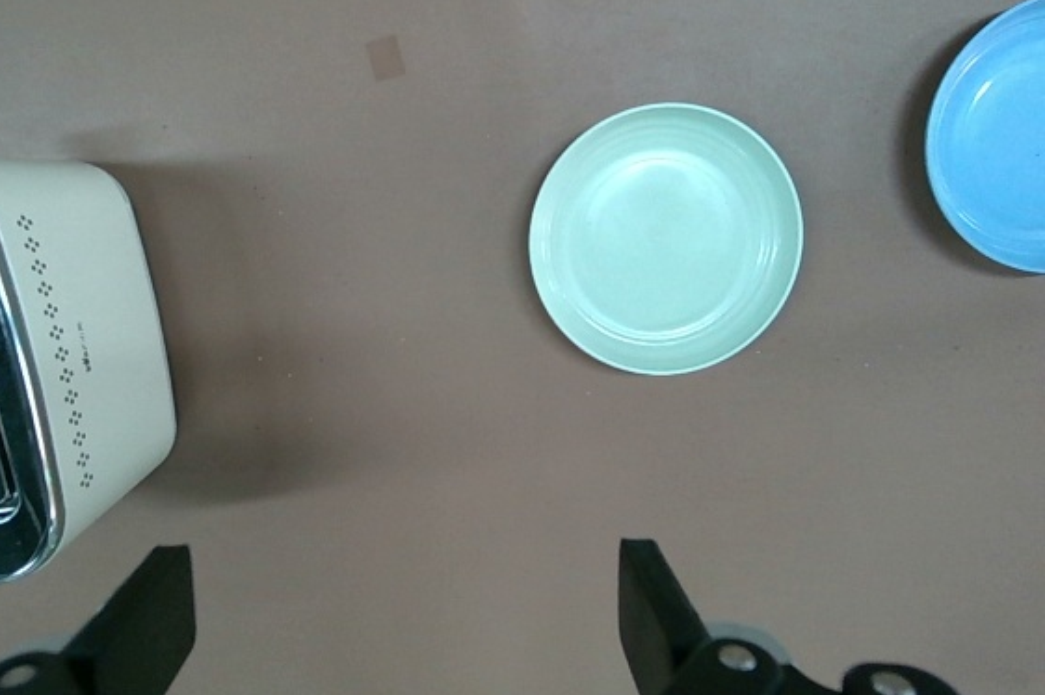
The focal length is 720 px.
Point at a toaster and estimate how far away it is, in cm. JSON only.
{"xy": [26, 249], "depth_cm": 41.0}
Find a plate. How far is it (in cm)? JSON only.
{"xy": [666, 236], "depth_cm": 54.2}
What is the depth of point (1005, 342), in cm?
55.1
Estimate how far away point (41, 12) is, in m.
0.54
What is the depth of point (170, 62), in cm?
54.1
